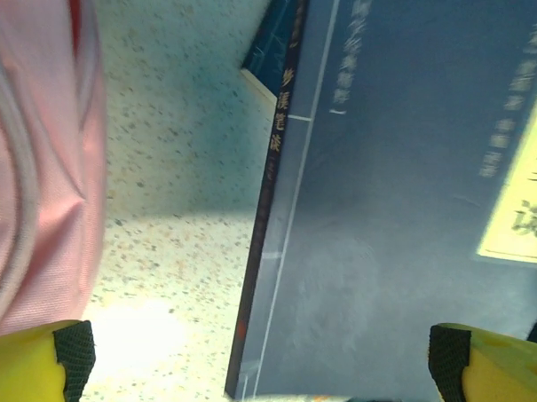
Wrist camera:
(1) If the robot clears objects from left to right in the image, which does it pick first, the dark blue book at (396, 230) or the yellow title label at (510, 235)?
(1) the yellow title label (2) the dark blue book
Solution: 2
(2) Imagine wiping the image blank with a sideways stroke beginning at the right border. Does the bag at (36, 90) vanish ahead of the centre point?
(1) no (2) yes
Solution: 1
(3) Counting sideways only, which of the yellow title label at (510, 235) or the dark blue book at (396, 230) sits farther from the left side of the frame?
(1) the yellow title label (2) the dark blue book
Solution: 1
